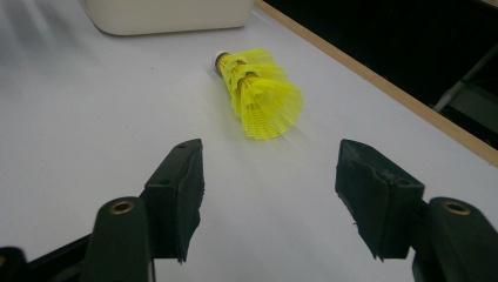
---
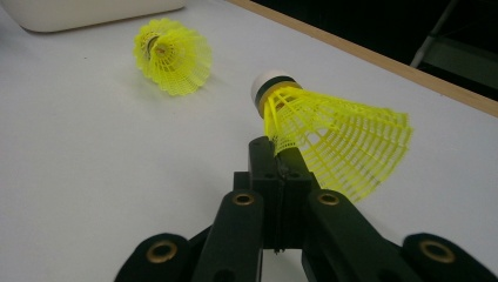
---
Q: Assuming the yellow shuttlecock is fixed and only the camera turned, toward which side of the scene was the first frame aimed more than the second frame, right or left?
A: left
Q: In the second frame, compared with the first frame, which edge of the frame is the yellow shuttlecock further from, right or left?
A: right
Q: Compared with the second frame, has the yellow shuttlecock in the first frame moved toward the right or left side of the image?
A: right
